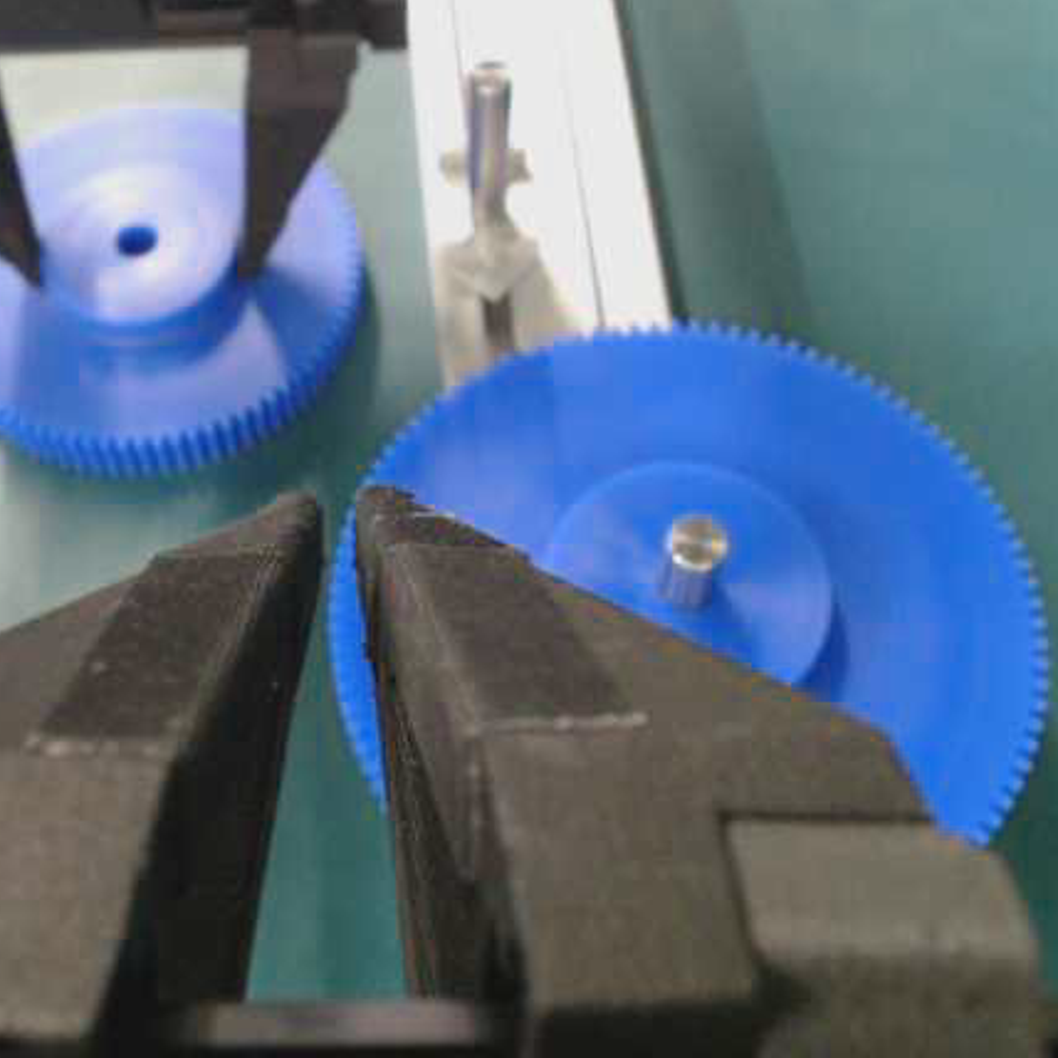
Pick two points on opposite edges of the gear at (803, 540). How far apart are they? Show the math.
Real size ≈ 13.8 cm
Opposite edges: (504, 363), (1046, 685)
Size in the image = √((1046 − 504)² + (685 − 363)²) = 630 px
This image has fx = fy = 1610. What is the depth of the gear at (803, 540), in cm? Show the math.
Distance = focal length × real size / size in the image = 1610 × 13.8 / 630 = 35.3 cm
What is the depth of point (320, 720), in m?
0.397
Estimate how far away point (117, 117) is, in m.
0.484
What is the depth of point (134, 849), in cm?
8.1
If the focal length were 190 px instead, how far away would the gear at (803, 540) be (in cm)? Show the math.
Distance = focal length × real size / size in the image = 190 × 13.8 / 630 = 4.2 cm
